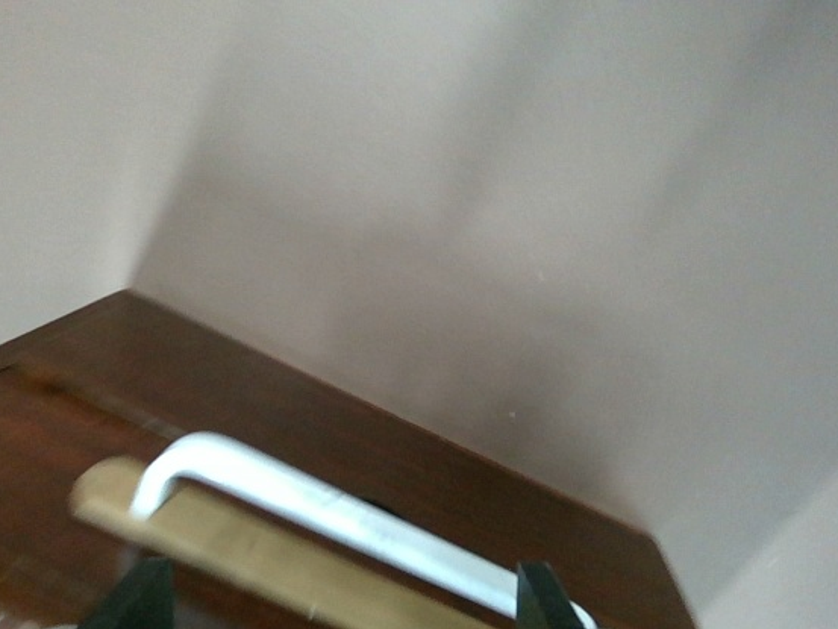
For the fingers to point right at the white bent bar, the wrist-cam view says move up.
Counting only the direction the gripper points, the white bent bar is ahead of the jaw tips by 0.9 inches.
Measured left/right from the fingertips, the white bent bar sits 1.7 inches left.
